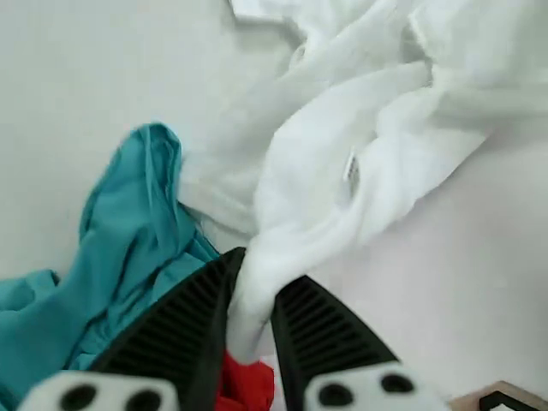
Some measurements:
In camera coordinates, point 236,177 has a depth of 27.8cm.
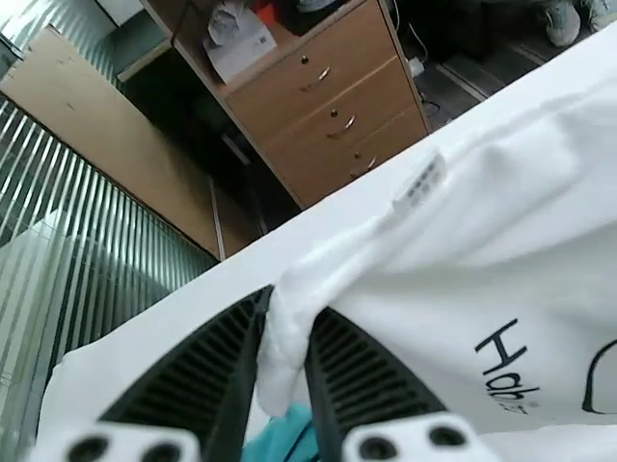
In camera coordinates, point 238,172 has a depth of 243.9cm.
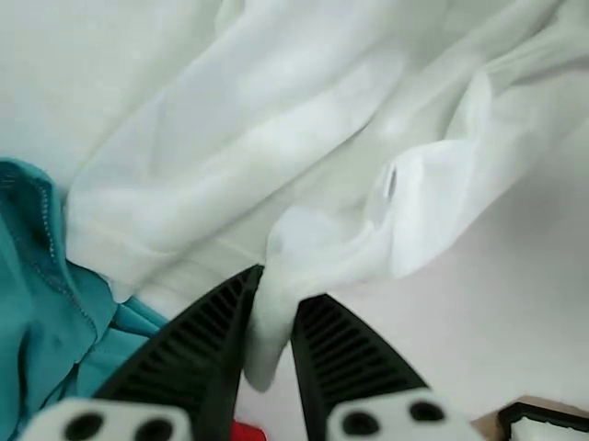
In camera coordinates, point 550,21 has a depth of 15.2cm.
